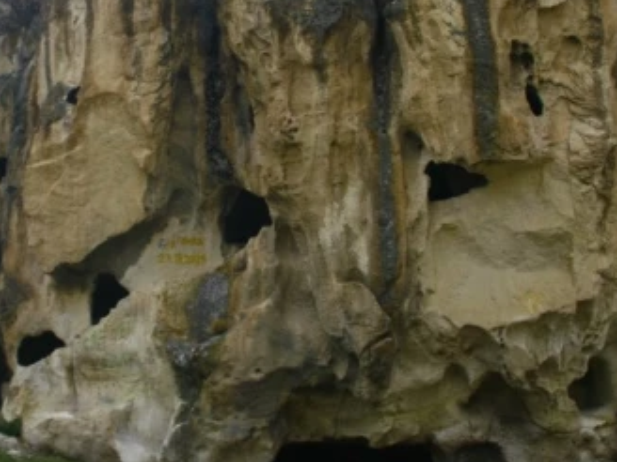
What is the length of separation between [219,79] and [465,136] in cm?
635

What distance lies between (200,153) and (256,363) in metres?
5.74

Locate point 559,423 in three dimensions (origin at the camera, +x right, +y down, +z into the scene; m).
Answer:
(4.92, 3.78, 22.28)

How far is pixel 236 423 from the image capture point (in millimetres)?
22369

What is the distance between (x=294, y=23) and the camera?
22584 mm

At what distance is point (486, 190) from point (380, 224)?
2.40m

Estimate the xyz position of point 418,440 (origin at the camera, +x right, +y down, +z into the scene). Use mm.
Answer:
(2277, 4352, 23467)

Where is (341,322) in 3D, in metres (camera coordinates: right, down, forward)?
(0.65, 1.80, 22.17)

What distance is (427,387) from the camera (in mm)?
23118

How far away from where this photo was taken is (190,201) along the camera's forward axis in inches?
1018

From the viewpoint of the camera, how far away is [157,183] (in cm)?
2530

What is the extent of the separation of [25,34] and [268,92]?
9.74 metres

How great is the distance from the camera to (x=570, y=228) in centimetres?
2248

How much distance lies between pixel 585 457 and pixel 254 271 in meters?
7.51

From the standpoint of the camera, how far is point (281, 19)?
895 inches

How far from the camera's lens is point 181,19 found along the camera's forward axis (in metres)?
25.5

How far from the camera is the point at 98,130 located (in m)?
25.2

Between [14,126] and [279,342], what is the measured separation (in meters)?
9.80
